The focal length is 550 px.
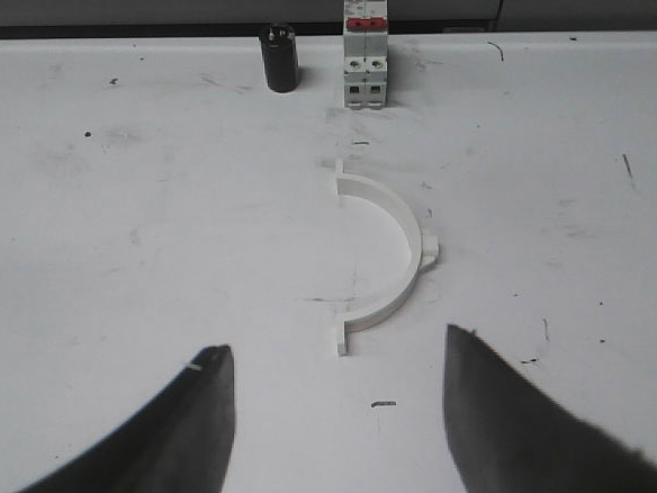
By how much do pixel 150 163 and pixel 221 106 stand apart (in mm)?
82

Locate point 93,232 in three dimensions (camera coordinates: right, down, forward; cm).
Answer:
(-17.9, -1.1, 42.5)

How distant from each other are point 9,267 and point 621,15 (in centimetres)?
56.3

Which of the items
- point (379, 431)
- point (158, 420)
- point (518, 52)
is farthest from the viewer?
point (518, 52)

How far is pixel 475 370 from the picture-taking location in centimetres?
9.6

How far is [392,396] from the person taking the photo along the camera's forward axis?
1.158 ft

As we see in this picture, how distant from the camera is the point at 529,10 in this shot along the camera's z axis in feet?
1.673

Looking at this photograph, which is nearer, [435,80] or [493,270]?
[493,270]

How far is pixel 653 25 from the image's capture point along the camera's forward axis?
1.703 feet

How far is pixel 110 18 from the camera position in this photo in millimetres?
536

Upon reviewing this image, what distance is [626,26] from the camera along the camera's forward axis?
52.2 centimetres

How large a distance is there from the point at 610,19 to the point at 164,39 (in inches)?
16.64

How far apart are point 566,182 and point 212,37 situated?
13.80 inches

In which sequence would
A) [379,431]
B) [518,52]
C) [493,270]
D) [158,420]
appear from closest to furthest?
1. [158,420]
2. [379,431]
3. [493,270]
4. [518,52]

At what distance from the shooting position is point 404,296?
0.381m

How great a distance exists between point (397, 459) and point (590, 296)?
0.172 m

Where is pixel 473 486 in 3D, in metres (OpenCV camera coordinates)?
(0.026, 0.043, 0.100)

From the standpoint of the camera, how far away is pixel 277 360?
36.8cm

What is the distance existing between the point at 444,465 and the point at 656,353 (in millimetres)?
156

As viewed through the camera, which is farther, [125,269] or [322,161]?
[322,161]

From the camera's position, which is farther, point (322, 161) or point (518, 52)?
point (518, 52)

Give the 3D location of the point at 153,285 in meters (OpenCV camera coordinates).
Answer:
(-0.125, 0.028, 0.400)

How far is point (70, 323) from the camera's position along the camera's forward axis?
387 mm
